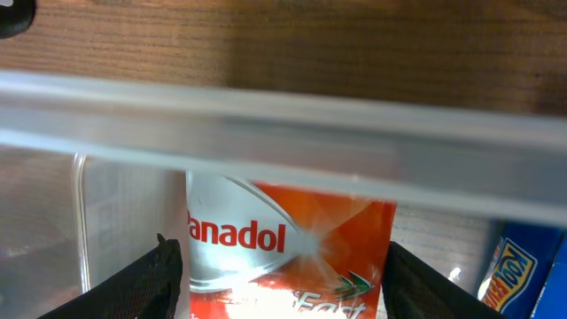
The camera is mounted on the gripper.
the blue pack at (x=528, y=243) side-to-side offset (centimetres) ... right 8
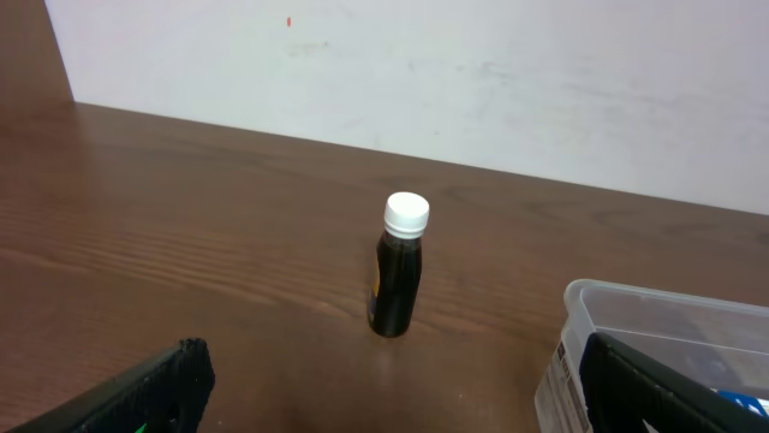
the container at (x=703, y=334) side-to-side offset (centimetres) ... right 20
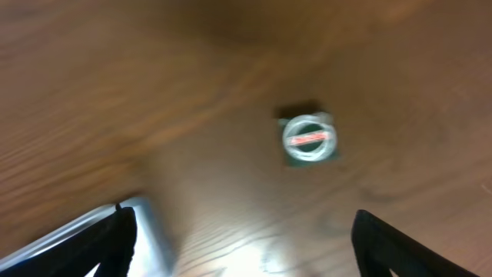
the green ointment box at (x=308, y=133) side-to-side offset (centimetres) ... right 8
